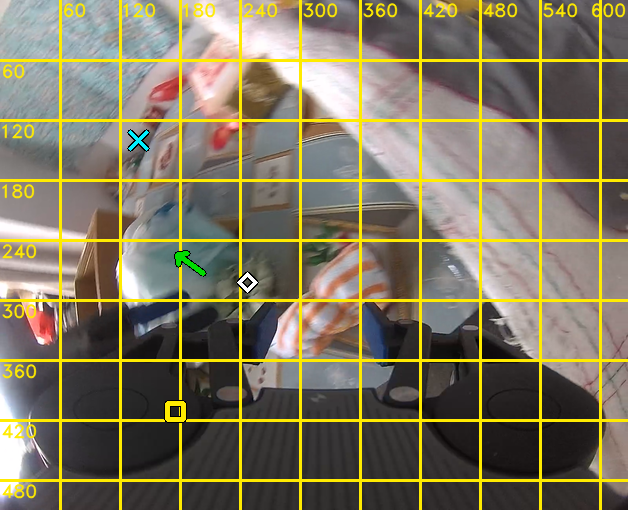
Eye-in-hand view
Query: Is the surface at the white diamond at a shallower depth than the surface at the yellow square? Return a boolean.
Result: False
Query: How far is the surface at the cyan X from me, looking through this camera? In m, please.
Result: 1.700 m.
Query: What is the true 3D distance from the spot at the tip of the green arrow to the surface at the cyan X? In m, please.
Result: 1.926 m.
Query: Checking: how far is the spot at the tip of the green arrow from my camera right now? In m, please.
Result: 0.309 m.
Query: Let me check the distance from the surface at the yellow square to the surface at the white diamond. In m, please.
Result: 0.257 m.
